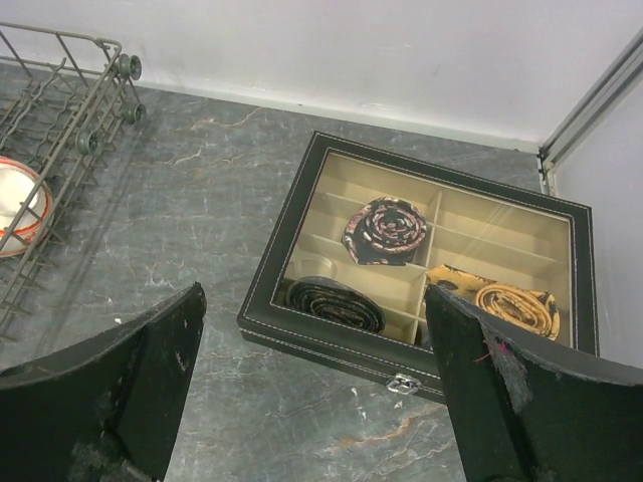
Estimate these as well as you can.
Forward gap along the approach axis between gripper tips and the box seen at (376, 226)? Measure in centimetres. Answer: 20.6
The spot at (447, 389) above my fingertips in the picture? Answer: No.
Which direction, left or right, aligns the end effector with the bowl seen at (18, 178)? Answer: left
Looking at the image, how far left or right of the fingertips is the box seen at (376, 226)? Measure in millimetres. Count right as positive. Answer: +64
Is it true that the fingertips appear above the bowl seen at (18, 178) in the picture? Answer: No.
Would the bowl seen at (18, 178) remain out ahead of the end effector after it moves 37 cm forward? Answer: No.
